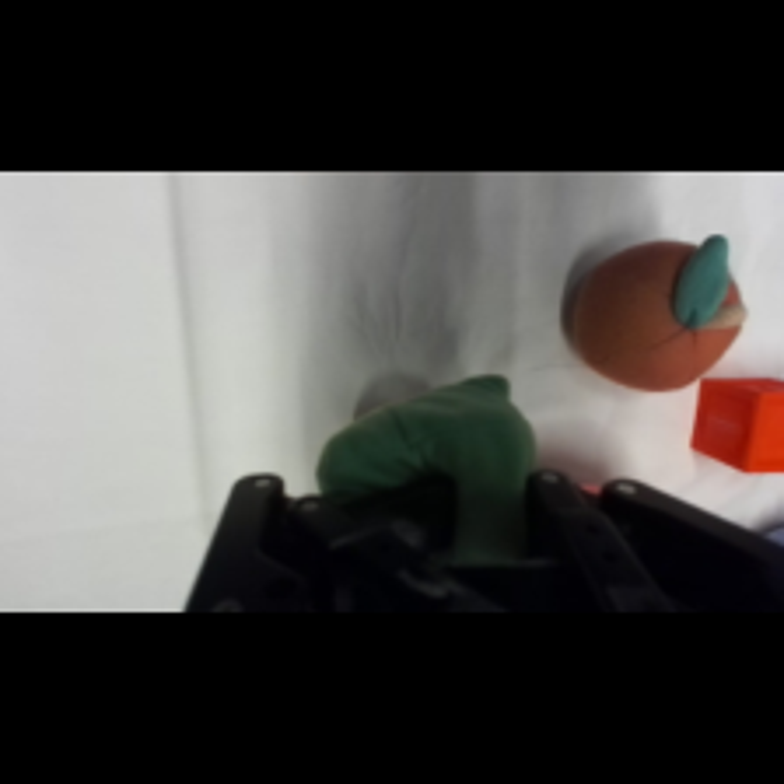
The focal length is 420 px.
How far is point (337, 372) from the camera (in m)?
0.31
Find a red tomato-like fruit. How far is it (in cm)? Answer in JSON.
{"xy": [652, 316], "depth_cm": 24.8}
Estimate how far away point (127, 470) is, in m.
0.32
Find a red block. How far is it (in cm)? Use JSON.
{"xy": [740, 421], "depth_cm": 29.1}
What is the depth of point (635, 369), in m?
0.26
